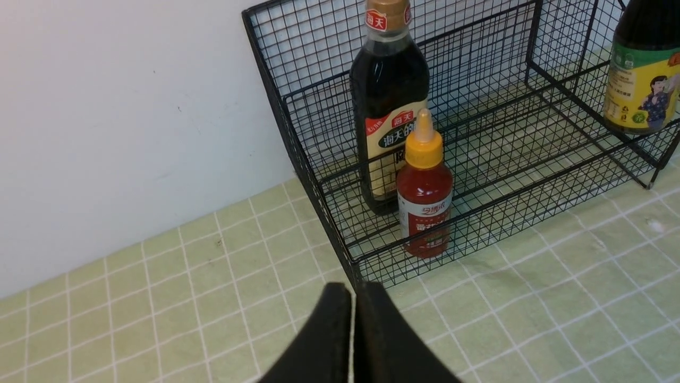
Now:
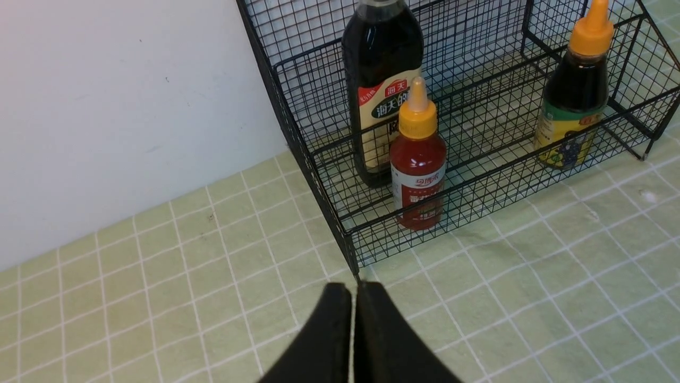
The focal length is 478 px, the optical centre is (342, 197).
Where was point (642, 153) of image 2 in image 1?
[647, 182]
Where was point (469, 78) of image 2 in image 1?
[475, 108]
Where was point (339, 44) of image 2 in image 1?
[347, 76]
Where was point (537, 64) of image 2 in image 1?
[542, 94]
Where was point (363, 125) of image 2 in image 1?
[370, 155]
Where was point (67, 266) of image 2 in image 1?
[76, 291]
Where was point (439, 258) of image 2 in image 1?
[446, 287]
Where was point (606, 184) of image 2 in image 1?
[613, 213]
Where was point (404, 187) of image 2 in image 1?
[410, 215]
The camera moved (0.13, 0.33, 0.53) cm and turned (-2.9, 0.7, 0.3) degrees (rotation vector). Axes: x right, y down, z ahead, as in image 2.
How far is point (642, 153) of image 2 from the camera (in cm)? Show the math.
Match in image 1: (647, 182)
Lens distortion: small
Without the rotation = (647, 182) rotated by (2.9, -0.7, -0.3) degrees = (640, 156)
Parallax in y = 156 − 153 = 3 px, too small to triangulate
Estimated depth ≈ 57.1 cm
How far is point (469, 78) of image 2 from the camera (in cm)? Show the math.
Match in image 1: (475, 108)
Lens distortion: small
Without the rotation = (475, 108) rotated by (2.9, -0.7, -0.3) degrees = (470, 82)
Parallax in y = 82 − 78 = 4 px, too small to triangulate
Estimated depth ≈ 67.7 cm
